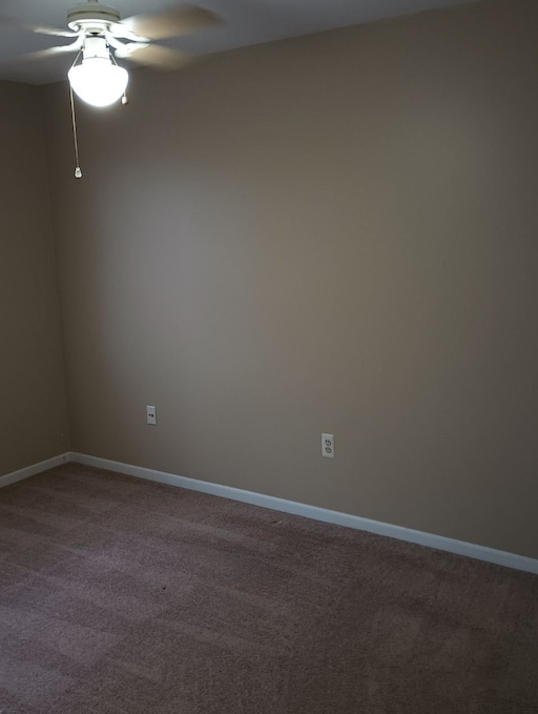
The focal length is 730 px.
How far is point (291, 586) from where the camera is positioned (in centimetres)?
328

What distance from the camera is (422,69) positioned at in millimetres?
3234

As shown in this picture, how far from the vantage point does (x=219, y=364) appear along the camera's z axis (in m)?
4.17

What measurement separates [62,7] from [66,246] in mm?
1979

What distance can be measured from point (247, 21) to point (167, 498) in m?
2.63

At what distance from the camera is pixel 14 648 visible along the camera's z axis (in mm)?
2895

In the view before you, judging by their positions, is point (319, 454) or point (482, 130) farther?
point (319, 454)

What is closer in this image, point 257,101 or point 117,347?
point 257,101

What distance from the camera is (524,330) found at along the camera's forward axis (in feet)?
10.4

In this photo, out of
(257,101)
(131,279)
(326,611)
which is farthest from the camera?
(131,279)

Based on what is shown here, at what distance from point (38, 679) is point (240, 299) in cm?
211

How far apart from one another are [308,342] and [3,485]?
222 centimetres

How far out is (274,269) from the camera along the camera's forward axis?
3.84 m

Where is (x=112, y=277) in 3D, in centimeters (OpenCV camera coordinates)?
(-97, -50, 451)

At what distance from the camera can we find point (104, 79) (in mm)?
2465

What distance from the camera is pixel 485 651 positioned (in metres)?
2.77

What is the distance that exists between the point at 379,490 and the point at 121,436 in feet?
6.00

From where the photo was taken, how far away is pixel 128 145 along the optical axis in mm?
4251

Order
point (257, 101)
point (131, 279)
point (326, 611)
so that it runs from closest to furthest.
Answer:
1. point (326, 611)
2. point (257, 101)
3. point (131, 279)

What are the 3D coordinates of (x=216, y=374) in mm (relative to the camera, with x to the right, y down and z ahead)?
(-301, 102, 4193)

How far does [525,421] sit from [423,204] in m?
1.07

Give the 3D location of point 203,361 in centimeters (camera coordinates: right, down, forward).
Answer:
(-38, 2, 423)
